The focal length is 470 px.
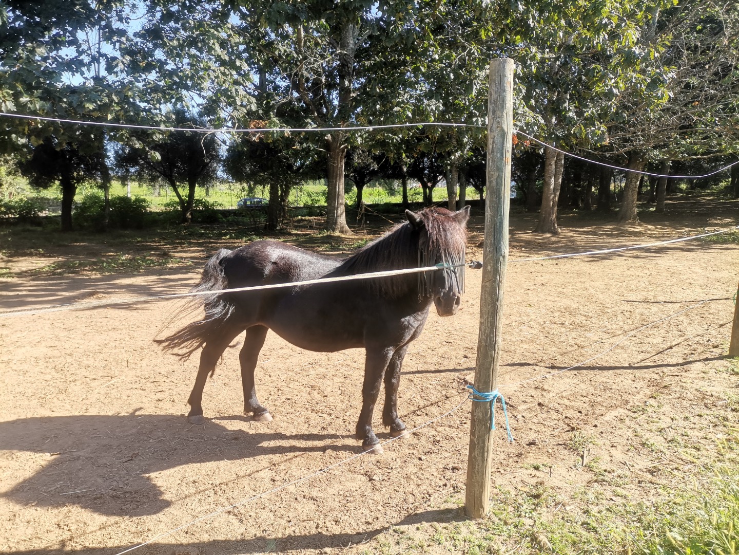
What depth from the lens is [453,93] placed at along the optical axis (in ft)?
34.9

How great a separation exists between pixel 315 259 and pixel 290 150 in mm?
14740

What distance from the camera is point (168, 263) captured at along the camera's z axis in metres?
13.1

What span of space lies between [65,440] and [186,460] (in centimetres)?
114

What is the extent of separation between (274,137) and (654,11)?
502 inches

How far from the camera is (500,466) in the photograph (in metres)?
3.52

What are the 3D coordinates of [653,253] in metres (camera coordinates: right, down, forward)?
(8.10, -0.70, 13.43)

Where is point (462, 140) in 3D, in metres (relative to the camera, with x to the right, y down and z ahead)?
(2.69, -3.97, 13.63)

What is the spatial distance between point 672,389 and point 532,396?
4.54 ft

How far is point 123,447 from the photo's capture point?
12.6 feet

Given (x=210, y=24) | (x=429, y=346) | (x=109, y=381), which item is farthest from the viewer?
(x=210, y=24)

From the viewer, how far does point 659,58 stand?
1391 cm

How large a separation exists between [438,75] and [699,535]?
998cm

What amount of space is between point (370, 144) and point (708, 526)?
41.1 ft

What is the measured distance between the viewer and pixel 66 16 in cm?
919

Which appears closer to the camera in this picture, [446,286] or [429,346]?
[446,286]

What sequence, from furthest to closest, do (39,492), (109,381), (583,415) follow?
(109,381)
(583,415)
(39,492)

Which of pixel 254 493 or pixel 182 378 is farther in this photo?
pixel 182 378

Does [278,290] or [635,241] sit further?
[635,241]

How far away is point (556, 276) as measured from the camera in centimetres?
1065

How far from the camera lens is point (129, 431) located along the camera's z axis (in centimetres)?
411

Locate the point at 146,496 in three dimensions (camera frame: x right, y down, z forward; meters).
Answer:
(-1.53, 1.50, 3.23)

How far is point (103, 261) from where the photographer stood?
43.7 feet
